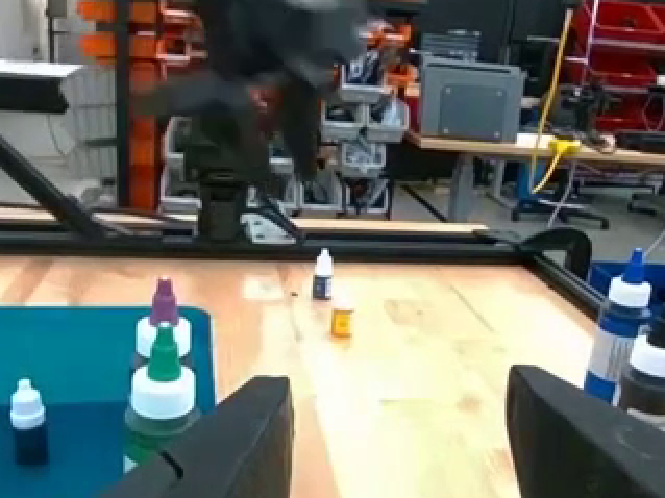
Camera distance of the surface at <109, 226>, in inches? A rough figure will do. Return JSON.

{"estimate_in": 30}

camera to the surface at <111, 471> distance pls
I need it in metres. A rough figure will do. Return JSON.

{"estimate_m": 0.38}

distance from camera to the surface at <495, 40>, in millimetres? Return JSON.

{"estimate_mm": 4110}

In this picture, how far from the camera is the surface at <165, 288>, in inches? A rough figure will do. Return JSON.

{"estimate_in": 14}

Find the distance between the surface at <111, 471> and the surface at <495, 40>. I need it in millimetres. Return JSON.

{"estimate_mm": 4125}

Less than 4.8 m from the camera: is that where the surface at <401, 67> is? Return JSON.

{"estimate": true}

